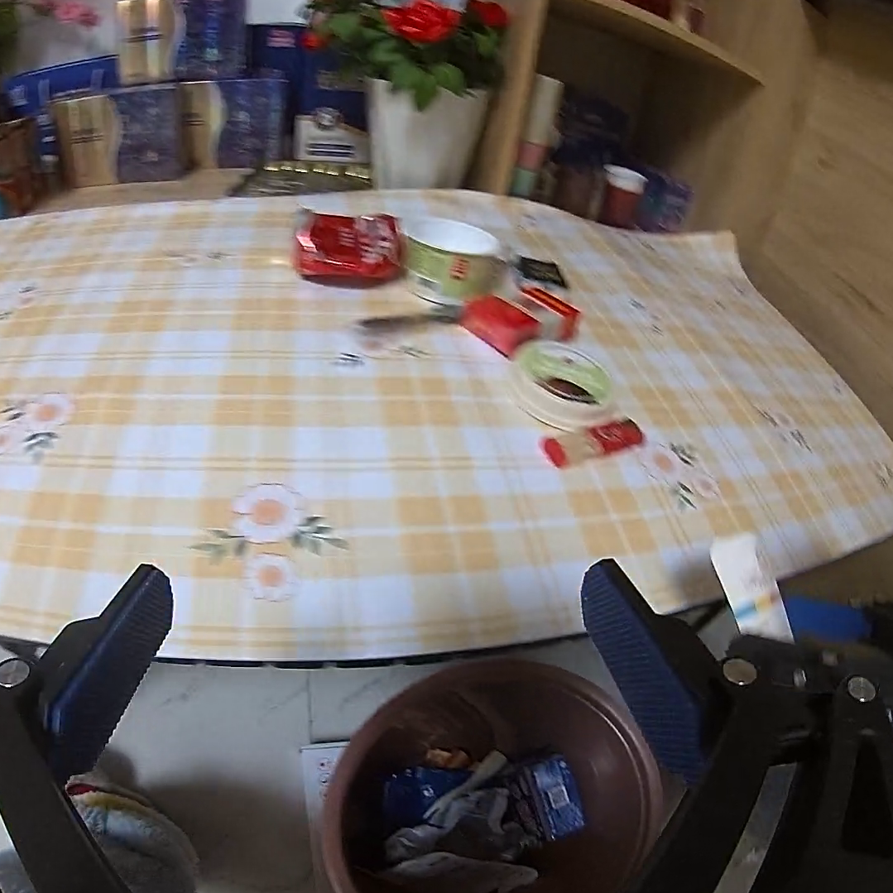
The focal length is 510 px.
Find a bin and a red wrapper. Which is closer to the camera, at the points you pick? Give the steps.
Bin: at (616, 746), depth ≈ 32.4 cm
Red wrapper: at (348, 247), depth ≈ 44.1 cm
Depths: 32.4 < 44.1
Closer to the camera: bin
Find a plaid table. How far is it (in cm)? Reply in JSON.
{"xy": [127, 383], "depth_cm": 32.2}
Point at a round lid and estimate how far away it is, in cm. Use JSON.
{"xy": [563, 383], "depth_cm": 34.3}
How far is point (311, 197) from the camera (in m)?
0.611
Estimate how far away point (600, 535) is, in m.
0.272
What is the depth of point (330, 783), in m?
0.284
